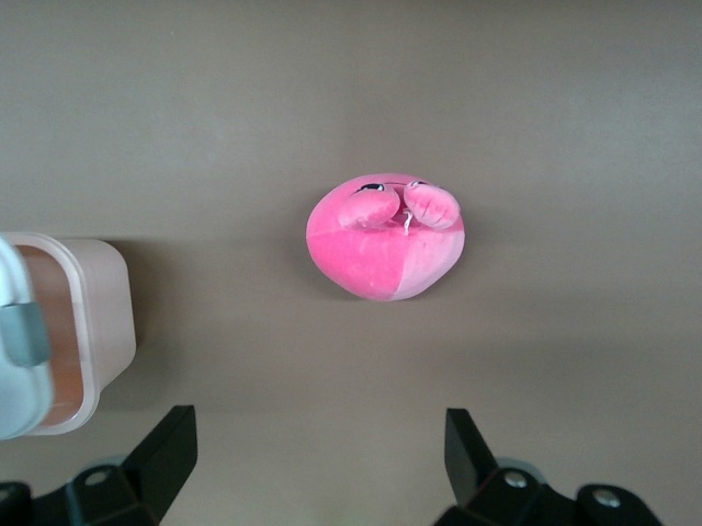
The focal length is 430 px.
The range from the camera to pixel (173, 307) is 24.0 inches.
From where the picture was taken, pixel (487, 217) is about 22.4 inches away.
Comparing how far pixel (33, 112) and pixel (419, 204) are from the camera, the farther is pixel (33, 112).
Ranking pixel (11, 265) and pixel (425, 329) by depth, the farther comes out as pixel (425, 329).
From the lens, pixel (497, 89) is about 21.4 inches away.
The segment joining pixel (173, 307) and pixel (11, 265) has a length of 9.0 inches.
